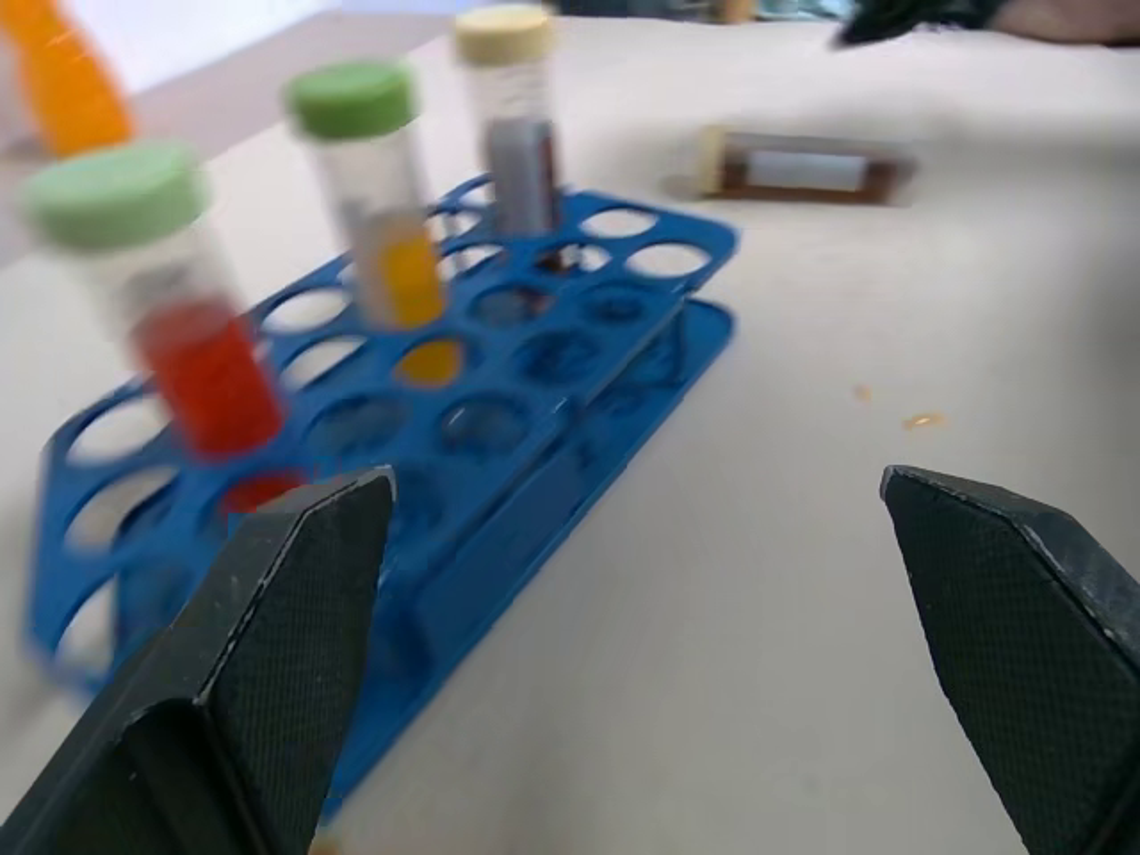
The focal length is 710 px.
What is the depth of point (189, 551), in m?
0.169
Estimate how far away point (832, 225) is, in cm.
34.3
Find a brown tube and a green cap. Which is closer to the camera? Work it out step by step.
Brown tube: pixel (745, 164), depth ≈ 37.2 cm
Green cap: pixel (116, 196), depth ≈ 14.7 cm
Comparison: 14.7 < 37.2
Answer: green cap
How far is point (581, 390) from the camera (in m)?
0.198
